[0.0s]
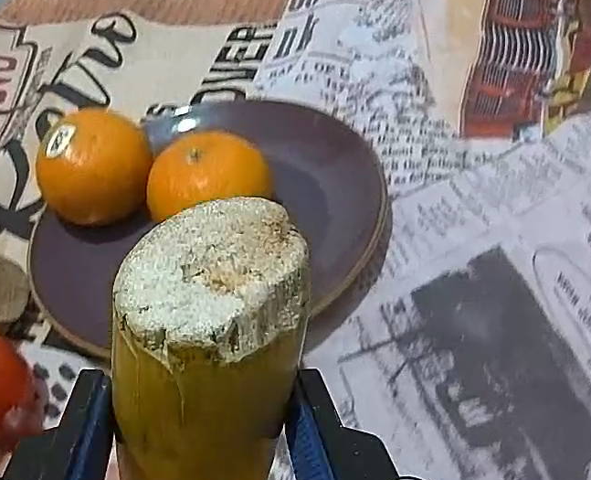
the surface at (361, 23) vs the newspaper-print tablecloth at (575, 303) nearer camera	the newspaper-print tablecloth at (575, 303)
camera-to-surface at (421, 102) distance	35.5 cm
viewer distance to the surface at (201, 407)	9.2 cm
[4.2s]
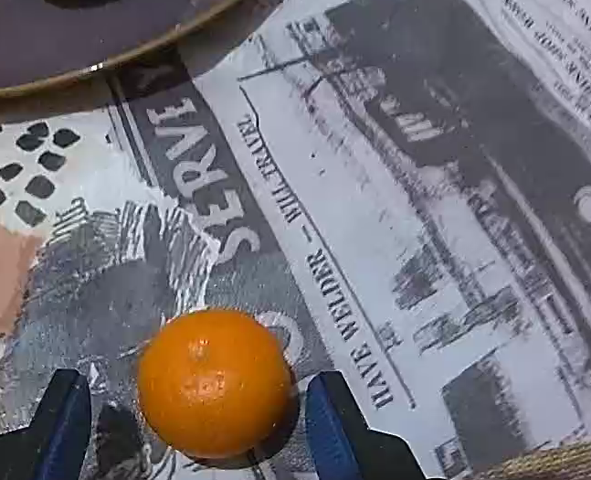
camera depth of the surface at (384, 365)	13.7 cm
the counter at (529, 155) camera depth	16.6 cm
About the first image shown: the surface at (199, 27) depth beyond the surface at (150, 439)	38.1 cm
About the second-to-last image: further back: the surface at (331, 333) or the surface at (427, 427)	the surface at (331, 333)
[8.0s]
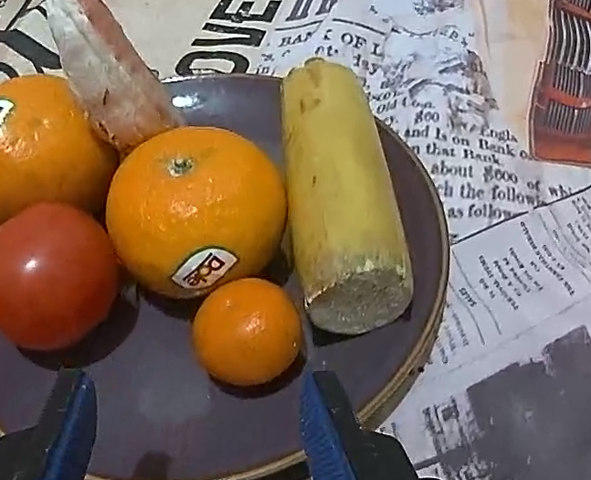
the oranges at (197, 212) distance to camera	17.2 cm
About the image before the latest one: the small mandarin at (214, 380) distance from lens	11.1 cm
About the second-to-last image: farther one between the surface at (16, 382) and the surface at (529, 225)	the surface at (529, 225)
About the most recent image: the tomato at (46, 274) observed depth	16.1 cm
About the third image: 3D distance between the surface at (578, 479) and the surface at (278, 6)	30.6 cm
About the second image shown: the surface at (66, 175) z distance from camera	16.4 cm
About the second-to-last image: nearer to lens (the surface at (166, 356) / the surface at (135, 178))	the surface at (166, 356)
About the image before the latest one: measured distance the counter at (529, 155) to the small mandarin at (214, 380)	11.9 cm
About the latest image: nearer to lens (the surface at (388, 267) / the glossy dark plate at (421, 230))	the surface at (388, 267)
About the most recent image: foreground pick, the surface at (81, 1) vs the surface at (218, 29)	the surface at (81, 1)
